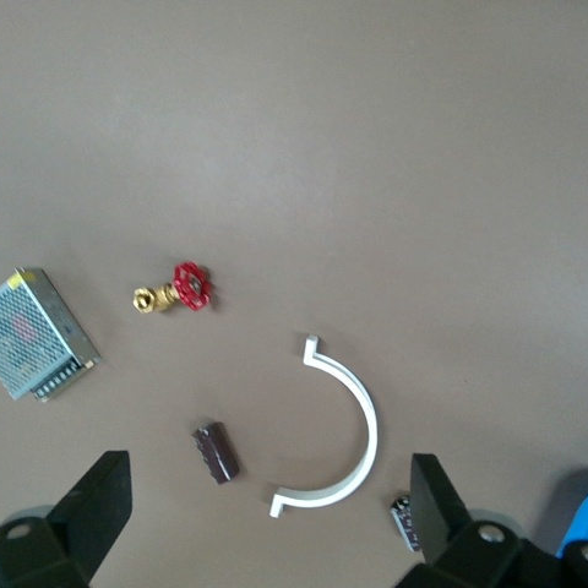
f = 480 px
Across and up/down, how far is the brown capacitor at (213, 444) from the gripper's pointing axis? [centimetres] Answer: left 8.4 centimetres, down 12.4 centimetres
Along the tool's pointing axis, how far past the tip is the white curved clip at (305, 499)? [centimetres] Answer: around 32.4 centimetres
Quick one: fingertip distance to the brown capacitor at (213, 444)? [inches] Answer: around 14.6 inches
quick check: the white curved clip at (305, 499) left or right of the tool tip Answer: right
